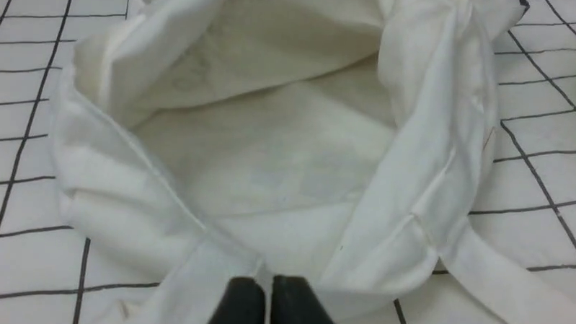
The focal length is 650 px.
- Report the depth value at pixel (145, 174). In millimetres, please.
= 257
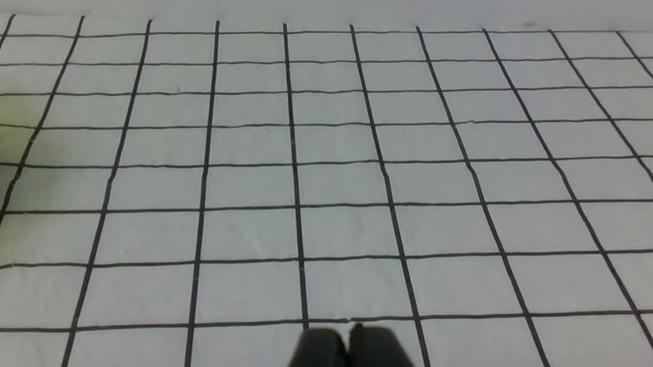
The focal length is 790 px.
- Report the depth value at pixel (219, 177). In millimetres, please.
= 465
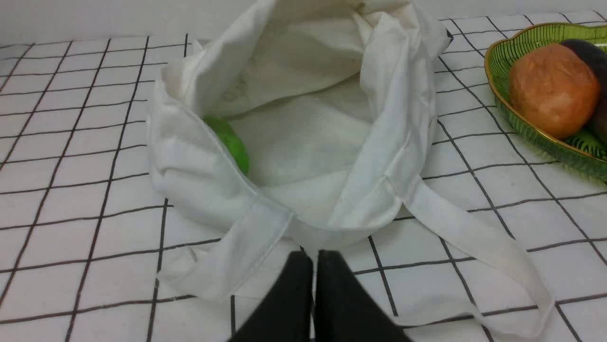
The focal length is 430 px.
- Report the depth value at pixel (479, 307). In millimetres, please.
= 254
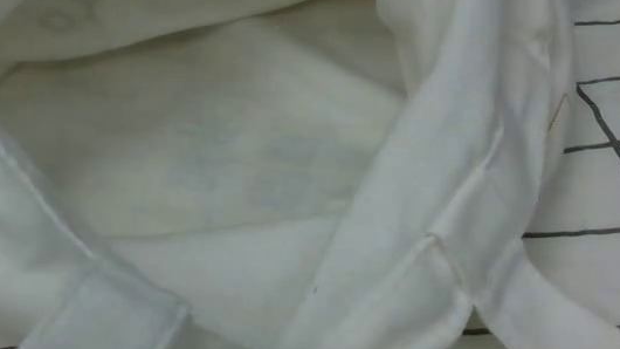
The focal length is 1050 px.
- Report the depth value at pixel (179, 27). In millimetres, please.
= 385
